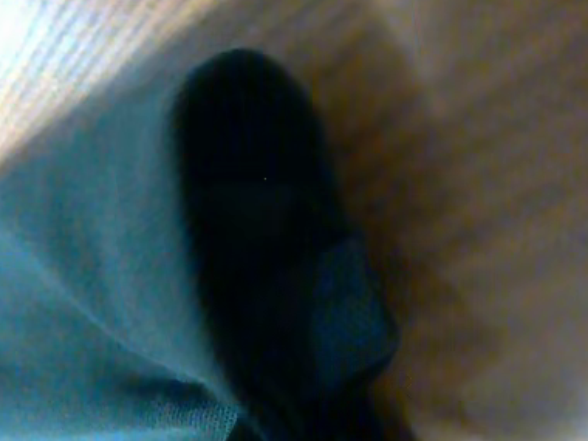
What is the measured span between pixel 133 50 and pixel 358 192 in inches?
2.23

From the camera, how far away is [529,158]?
67 mm

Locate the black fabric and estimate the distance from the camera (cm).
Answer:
[266, 235], 9.3 cm

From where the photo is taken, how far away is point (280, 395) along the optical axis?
0.272 ft

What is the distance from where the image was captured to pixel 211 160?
9.4cm

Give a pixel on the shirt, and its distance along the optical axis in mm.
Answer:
(3, 327), 180 mm

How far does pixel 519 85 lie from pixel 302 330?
2.15 inches

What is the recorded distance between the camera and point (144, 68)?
10.5 cm

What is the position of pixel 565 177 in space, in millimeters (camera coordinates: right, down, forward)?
(36, -6, 65)

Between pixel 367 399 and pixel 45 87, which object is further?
pixel 45 87

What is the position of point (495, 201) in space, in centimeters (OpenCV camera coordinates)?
(2.9, -0.3, 7.1)

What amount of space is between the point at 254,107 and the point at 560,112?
49 mm

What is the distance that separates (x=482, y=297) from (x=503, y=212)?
15 millimetres

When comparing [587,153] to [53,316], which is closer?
[587,153]

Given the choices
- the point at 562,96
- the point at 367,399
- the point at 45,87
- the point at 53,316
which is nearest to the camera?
the point at 562,96

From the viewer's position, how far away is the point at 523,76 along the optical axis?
64mm

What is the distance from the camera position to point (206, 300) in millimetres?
97

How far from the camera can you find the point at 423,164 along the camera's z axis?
7.6 cm

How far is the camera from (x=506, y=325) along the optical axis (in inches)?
3.02
